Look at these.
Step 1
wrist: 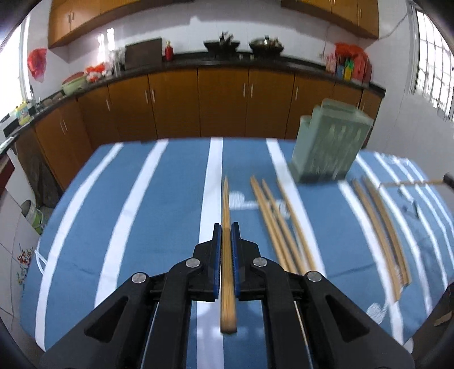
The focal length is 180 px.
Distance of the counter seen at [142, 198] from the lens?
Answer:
267 millimeters
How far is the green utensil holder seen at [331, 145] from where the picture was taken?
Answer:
248 millimeters
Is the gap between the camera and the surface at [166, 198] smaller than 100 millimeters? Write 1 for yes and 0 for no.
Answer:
0
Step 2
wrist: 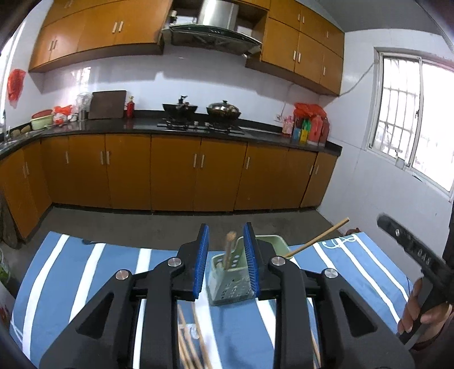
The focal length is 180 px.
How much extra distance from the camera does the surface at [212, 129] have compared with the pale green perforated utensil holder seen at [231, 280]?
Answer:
1111 millimeters
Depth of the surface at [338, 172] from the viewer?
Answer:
1741 millimeters
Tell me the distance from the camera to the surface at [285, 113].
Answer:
1932 millimeters
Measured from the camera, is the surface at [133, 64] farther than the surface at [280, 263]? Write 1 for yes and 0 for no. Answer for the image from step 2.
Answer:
1
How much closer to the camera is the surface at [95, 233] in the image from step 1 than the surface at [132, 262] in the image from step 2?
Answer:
133 millimeters
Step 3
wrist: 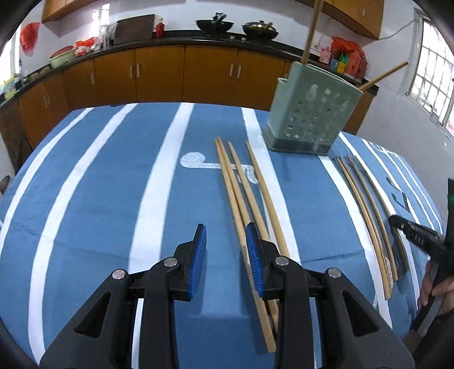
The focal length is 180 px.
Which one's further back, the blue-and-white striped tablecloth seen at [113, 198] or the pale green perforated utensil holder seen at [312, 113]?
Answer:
The pale green perforated utensil holder
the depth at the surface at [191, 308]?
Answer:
109 millimeters
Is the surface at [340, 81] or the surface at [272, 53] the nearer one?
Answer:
The surface at [340, 81]
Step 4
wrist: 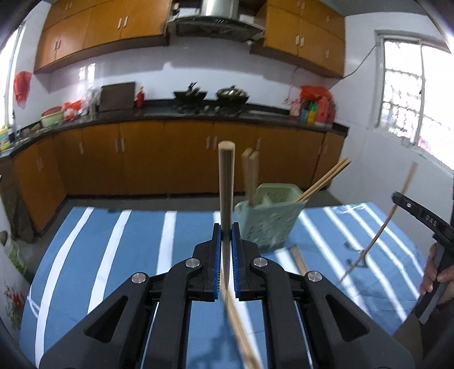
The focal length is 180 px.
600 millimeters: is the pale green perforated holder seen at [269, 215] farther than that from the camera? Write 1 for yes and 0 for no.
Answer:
0
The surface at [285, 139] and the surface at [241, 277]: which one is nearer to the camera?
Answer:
The surface at [241, 277]
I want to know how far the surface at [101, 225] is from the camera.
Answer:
364 millimeters
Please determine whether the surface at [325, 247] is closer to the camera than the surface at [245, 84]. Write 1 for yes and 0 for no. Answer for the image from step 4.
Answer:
1
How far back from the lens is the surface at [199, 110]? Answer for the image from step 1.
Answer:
1285 millimeters
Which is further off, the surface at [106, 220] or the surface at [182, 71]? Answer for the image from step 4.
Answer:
The surface at [182, 71]
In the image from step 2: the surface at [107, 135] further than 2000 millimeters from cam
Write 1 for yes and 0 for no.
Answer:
0
